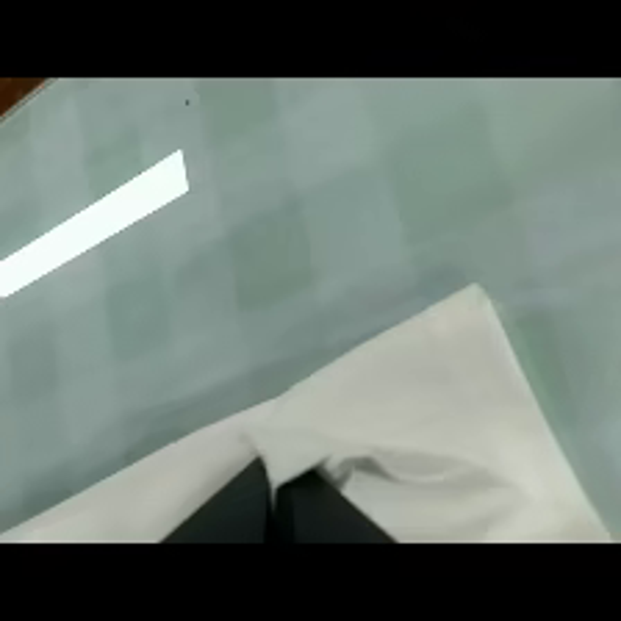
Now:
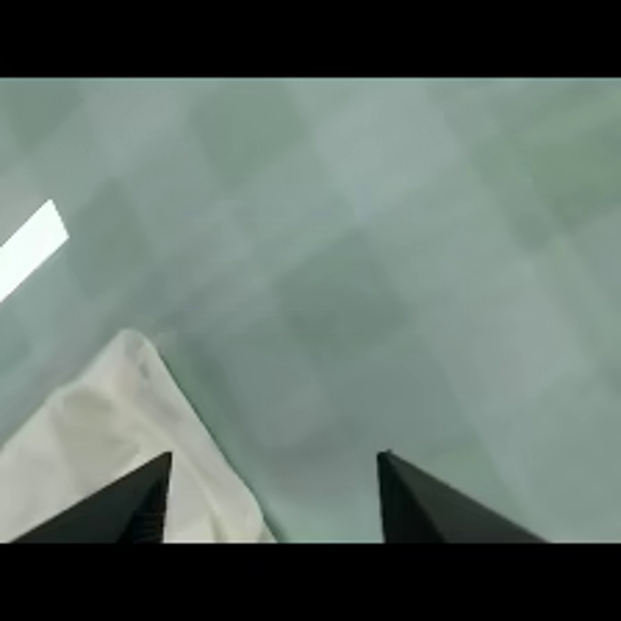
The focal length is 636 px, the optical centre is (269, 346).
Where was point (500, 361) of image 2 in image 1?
out of view
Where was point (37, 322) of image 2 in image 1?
[316, 264]
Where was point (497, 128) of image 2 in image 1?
out of view
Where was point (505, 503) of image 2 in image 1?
out of view
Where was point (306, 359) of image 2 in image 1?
out of view
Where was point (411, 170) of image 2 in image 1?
out of view
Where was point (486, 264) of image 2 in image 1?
out of view
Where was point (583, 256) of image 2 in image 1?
out of view
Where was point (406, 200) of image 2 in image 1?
out of view
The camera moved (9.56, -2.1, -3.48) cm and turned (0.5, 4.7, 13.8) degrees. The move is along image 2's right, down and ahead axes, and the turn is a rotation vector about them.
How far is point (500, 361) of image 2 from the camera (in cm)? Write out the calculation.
Match in image 1: out of view, so can't triangulate
Depth by eye ≈ 19.3 cm
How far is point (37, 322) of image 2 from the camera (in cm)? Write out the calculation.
Match in image 1: (316, 264)
Lens distortion: small
With the camera's turn undone = (316, 264) rotated by (-0.5, -4.7, -13.8) degrees = (244, 267)
Parallax in x = 244 − 37 = 207 px
Pixels from centre = 244 − 269 = -25 px
Depth = (focal length × move right − pixels from centre × move ahead) / parallax = (636 × 9.56 − (-25) × (-3.48)) / 207 = (6080.16 − 87) / 207 = 5993.16 / 207 = 29.0 cm
